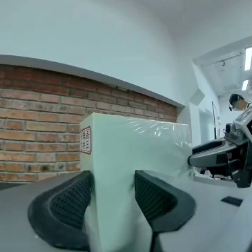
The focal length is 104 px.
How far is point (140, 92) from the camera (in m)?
0.90
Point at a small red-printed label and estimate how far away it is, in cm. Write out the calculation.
Pixel: (85, 140)
Endpoints: (85, 127), (85, 153)
Size in pixels = 153 - 127 = 26 px
Actual size: about 3.0 cm
Distance = focal length * actual size / size in pixels = 104 * 3.0 / 26 = 12.0 cm
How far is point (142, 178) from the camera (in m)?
0.10
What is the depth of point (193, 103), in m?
1.29
